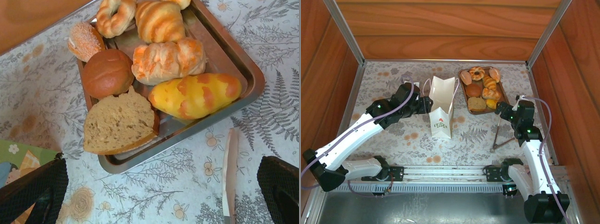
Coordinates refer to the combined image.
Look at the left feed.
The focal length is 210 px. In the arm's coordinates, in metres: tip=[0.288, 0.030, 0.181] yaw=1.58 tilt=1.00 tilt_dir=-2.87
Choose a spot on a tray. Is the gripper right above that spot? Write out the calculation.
Tray: at (253, 77)
Where the gripper would land: (218, 189)
Gap right in the picture ≈ 0.064 m
Gap up in the picture ≈ 0.129 m
Picture right, in the arm's axes = (cos(yaw), sin(yaw)) = (cos(1.58), sin(1.58)) = (-0.009, 1.000)
Picture up, in the arm's axes = (-sin(yaw), cos(yaw)) = (-1.000, -0.009)
Move = gap right · picture right + gap up · picture up = 0.064 · (-0.009, 1.000) + 0.129 · (-1.000, -0.009) = (-0.130, 0.063) m
New position = tip + move = (0.288, 0.030) + (-0.130, 0.063) = (0.158, 0.093) m
Length of the move = √((-0.130)² + 0.063²) = 0.144 m
Lined up (within 0.02 m)? 0.144 ≥ 0.02, so no
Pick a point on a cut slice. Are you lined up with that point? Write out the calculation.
Cut slice: at (120, 124)
Where the gripper would land: (218, 189)
Gap right in the picture ≈ -0.120 m
Gap up in the picture ≈ 0.087 m
Picture right, in the arm's axes = (cos(yaw), sin(yaw)) = (cos(1.58), sin(1.58)) = (-0.009, 1.000)
Picture up, in the arm's axes = (-sin(yaw), cos(yaw)) = (-1.000, -0.009)
Move = gap right · picture right + gap up · picture up = -0.120 · (-0.009, 1.000) + 0.087 · (-1.000, -0.009) = (-0.086, -0.121) m
New position = tip + move = (0.288, 0.030) + (-0.086, -0.121) = (0.202, -0.091) m
Length of the move = √((-0.086)² + (-0.121)²) = 0.148 m
Lined up (within 0.02 m)? 0.148 ≥ 0.02, so no
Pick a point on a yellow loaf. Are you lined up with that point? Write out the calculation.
Yellow loaf: at (198, 95)
Where the gripper would land: (218, 189)
Gap right in the picture ≈ -0.004 m
Gap up in the picture ≈ 0.103 m
Picture right, in the arm's axes = (cos(yaw), sin(yaw)) = (cos(1.58), sin(1.58)) = (-0.009, 1.000)
Picture up, in the arm's axes = (-sin(yaw), cos(yaw)) = (-1.000, -0.009)
Move = gap right · picture right + gap up · picture up = -0.004 · (-0.009, 1.000) + 0.103 · (-1.000, -0.009) = (-0.103, -0.005) m
New position = tip + move = (0.288, 0.030) + (-0.103, -0.005) = (0.185, 0.025) m
Length of the move = √((-0.103)² + (-0.005)²) = 0.103 m
Lined up (within 0.02 m)? 0.103 ≥ 0.02, so no
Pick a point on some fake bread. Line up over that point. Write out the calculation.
Fake bread: at (168, 60)
Where the gripper would land: (218, 189)
Gap right in the picture ≈ -0.037 m
Gap up in the picture ≈ 0.159 m
Picture right, in the arm's axes = (cos(yaw), sin(yaw)) = (cos(1.58), sin(1.58)) = (-0.009, 1.000)
Picture up, in the arm's axes = (-sin(yaw), cos(yaw)) = (-1.000, -0.009)
Move = gap right · picture right + gap up · picture up = -0.037 · (-0.009, 1.000) + 0.159 · (-1.000, -0.009) = (-0.159, -0.038) m
New position = tip + move = (0.288, 0.030) + (-0.159, -0.038) = (0.129, -0.008) m
Length of the move = √((-0.159)² + (-0.038)²) = 0.163 m
Lined up before moving (within 0.02 m)? 0.163 ≥ 0.02, so no
